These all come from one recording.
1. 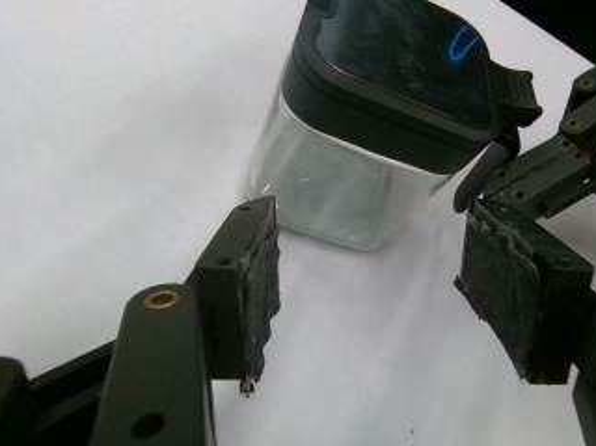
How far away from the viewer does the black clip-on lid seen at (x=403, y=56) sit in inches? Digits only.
5.4
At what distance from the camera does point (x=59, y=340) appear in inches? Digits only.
5.5
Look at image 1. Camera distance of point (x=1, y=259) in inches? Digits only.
5.8
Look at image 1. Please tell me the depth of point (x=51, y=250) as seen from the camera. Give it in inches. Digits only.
6.1
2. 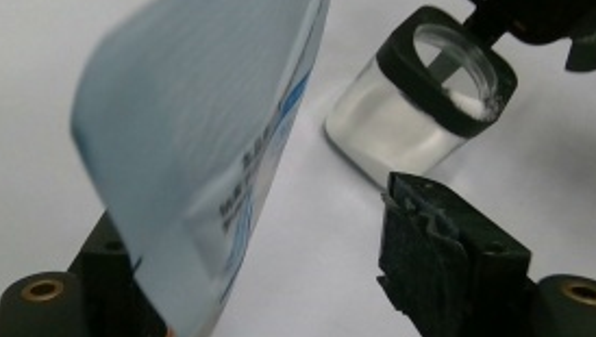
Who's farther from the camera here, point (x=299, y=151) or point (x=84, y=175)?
point (x=299, y=151)
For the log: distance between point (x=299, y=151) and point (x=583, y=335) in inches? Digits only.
9.7
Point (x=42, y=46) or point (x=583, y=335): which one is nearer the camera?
point (x=583, y=335)
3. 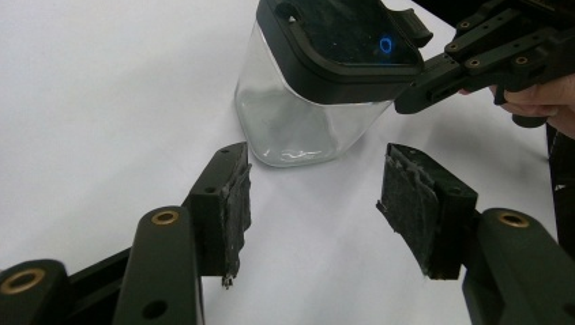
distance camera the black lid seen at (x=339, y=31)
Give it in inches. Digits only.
5.3
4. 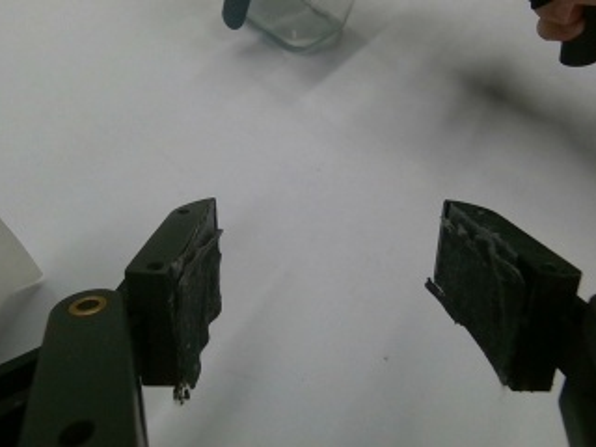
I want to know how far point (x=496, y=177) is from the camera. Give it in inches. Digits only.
10.3
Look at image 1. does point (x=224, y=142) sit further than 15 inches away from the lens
no
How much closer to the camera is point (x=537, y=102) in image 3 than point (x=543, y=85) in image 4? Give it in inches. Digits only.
5.9
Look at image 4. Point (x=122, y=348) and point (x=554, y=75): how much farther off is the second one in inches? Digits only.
11.7
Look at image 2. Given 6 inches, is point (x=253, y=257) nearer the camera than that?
no
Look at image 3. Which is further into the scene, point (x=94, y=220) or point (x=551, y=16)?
point (x=551, y=16)
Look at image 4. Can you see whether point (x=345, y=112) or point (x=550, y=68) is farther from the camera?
point (x=550, y=68)
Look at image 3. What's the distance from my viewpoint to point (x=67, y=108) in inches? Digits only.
6.4
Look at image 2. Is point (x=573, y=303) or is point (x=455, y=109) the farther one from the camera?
point (x=455, y=109)
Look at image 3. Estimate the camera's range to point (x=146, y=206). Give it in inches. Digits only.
6.0
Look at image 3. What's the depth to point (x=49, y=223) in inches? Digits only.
5.2
